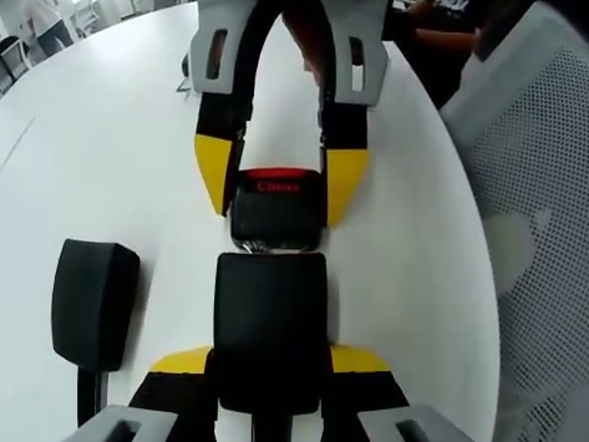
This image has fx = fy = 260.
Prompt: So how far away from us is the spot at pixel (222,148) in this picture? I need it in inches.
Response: Looks like 5.0 in.

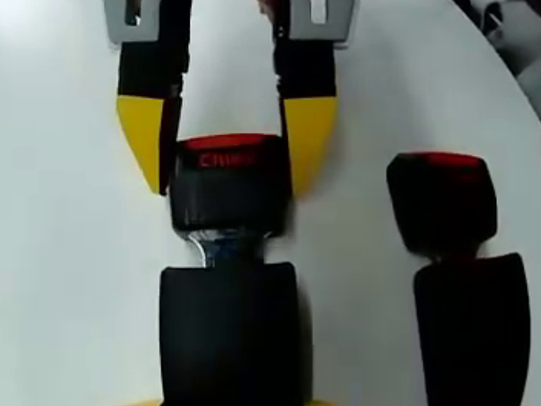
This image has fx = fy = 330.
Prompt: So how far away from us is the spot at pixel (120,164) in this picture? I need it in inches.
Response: Looks like 6.5 in.

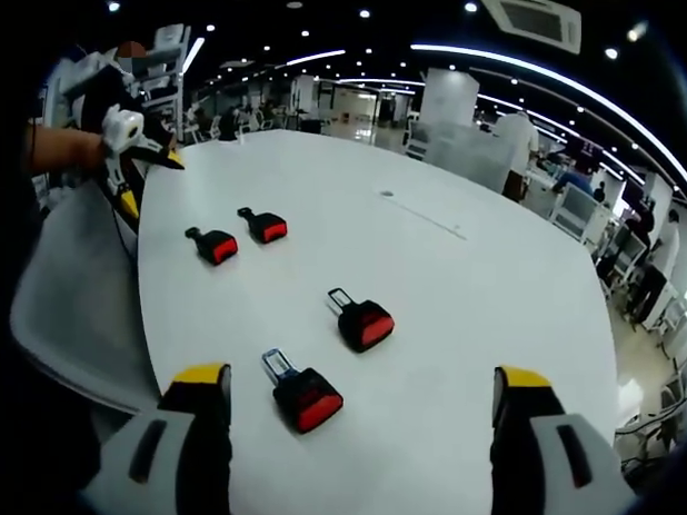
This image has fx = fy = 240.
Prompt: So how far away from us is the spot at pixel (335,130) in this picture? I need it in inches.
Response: Looks like 209.9 in.

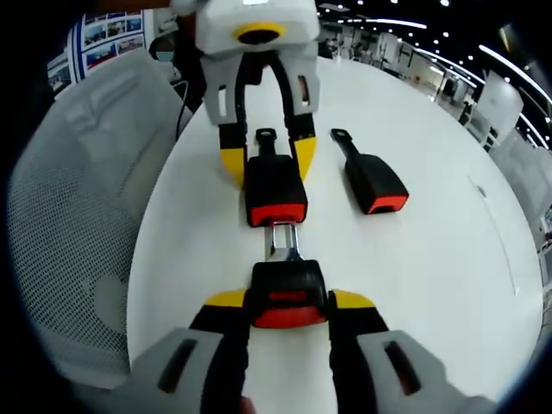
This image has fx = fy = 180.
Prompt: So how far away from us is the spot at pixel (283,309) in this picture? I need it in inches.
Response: Looks like 3.9 in.

